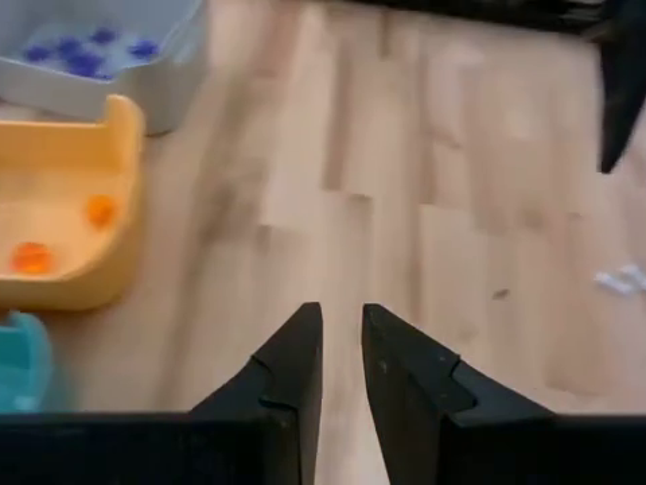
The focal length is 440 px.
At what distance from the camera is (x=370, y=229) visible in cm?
35.6

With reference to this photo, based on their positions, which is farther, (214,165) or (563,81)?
(563,81)

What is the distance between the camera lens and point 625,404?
30.7cm

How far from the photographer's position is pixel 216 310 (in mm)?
306

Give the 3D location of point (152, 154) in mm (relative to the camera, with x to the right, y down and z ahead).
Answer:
(-147, -76, 370)

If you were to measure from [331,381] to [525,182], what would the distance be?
0.840ft

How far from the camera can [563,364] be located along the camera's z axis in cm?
31.7

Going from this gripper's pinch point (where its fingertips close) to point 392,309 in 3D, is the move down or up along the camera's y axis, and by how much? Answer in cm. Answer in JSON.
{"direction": "down", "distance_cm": 2.9}

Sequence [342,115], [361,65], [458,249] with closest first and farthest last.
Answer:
[458,249], [342,115], [361,65]

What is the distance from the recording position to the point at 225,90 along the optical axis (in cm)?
41.8

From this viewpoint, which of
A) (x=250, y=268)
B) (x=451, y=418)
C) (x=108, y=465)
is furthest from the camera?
(x=250, y=268)

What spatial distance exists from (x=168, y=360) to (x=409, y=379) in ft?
0.816

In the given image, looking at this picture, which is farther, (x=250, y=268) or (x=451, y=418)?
(x=250, y=268)

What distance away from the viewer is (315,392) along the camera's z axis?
76 millimetres

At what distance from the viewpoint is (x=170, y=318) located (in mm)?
299

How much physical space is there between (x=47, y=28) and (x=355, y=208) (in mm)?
362

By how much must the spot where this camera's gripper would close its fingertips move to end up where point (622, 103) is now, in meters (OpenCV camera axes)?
(0.149, -0.092, 0.122)

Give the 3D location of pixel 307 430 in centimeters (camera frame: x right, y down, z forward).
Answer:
(-0.2, 2.9, 6.6)

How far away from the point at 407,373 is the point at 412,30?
51.0 cm

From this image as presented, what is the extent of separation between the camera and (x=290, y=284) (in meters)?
0.323

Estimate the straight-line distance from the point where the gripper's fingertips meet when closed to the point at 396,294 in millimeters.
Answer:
226

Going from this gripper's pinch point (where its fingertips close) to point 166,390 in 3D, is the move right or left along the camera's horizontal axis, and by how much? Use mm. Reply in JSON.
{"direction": "left", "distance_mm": 106}

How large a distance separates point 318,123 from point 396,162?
82 mm

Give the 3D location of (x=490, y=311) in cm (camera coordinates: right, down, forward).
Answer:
(12.5, 5.2, 33.1)

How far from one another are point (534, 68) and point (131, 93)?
0.421m

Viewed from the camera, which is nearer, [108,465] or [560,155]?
[108,465]

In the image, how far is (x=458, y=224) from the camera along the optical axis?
36.9cm
